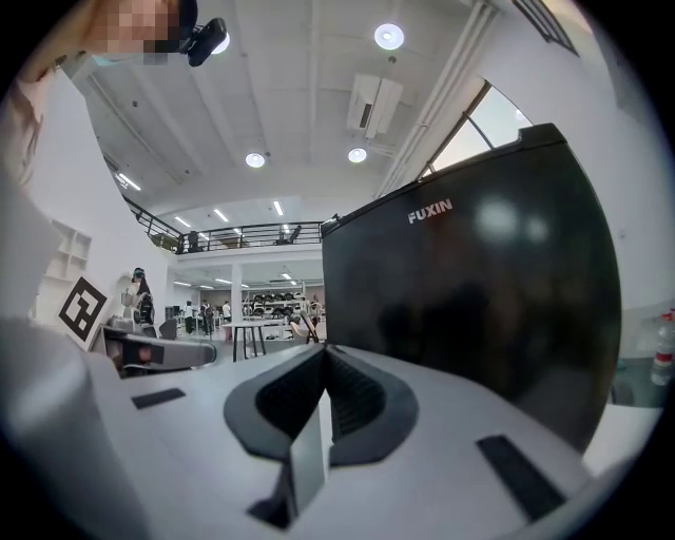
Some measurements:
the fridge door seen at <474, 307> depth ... 4.5 in
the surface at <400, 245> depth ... 7.1 in
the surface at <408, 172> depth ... 159.8 in
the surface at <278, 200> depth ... 234.8 in
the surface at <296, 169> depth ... 205.8 in
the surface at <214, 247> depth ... 192.1 in
